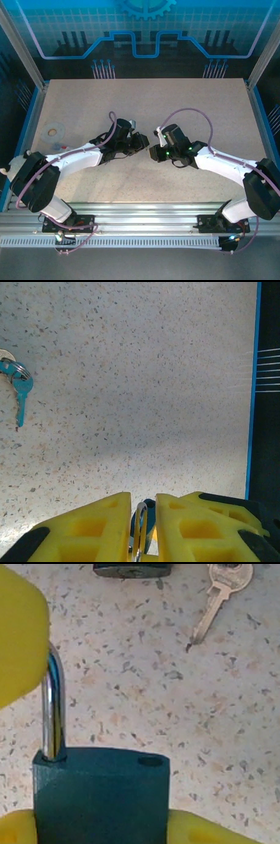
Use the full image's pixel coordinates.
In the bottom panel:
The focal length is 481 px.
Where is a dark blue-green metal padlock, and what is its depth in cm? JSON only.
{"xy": [102, 816], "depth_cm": 8.3}
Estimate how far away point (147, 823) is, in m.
0.08
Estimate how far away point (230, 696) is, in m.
0.18
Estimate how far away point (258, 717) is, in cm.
17.4
